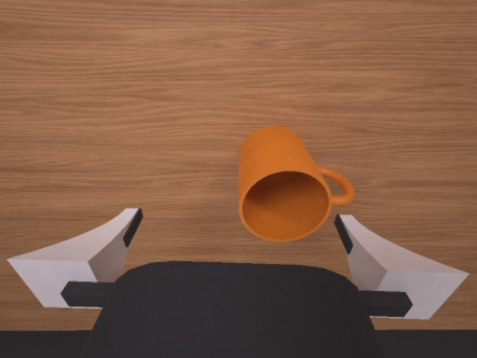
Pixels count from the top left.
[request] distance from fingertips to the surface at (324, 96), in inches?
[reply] 7.4 in
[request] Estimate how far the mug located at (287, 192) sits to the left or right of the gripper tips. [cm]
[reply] 5.6 cm to the right
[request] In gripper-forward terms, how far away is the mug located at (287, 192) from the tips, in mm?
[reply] 132 mm
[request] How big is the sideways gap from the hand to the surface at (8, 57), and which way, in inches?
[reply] 9.0 in to the left
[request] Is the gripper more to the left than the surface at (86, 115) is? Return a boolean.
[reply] false
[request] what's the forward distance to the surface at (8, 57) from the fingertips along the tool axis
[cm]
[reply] 15.8 cm
